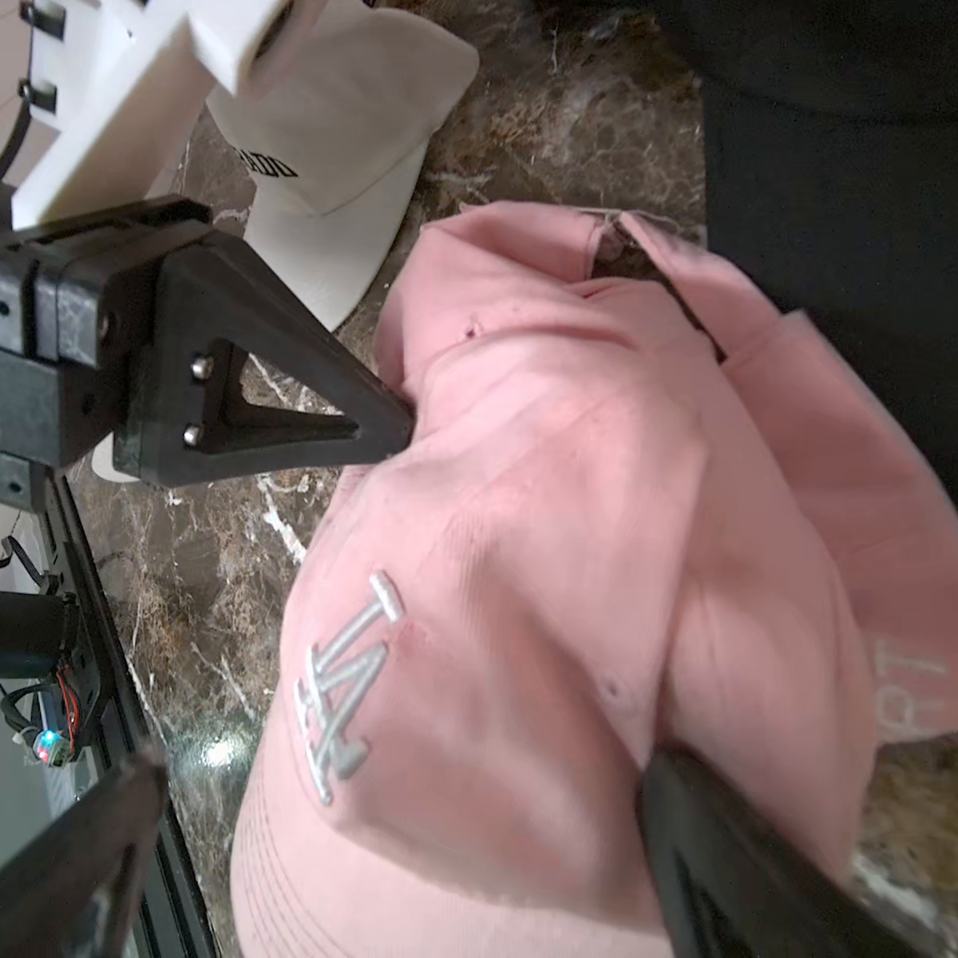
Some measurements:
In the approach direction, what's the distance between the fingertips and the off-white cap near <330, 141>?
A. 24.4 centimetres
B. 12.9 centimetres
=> A.
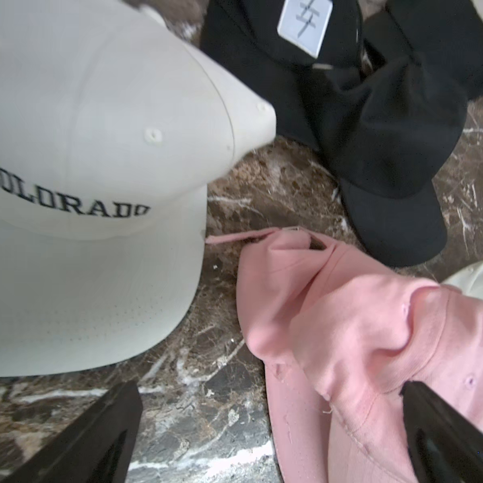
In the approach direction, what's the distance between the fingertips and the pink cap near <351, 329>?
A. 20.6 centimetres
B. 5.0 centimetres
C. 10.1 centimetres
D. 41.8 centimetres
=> B.
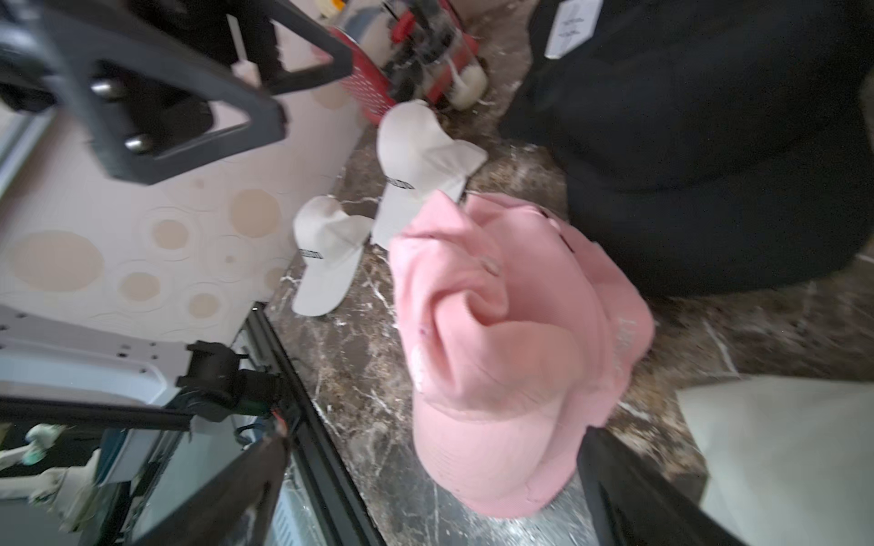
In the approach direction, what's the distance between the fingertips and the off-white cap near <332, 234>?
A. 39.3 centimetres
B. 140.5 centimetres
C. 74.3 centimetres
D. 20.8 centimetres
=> A.
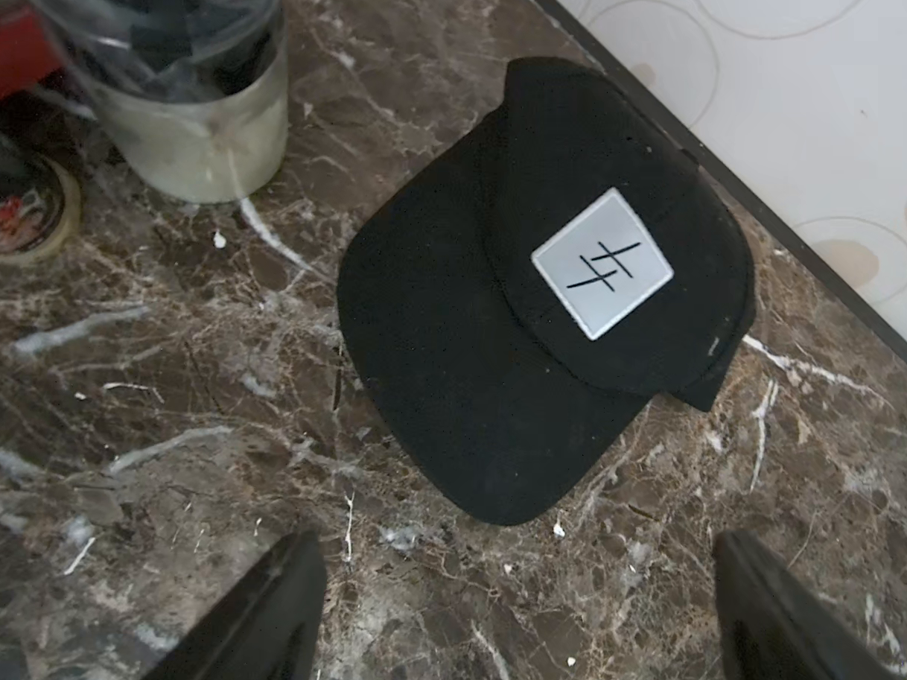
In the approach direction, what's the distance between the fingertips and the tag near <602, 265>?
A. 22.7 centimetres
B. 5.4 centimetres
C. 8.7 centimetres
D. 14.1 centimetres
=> D.
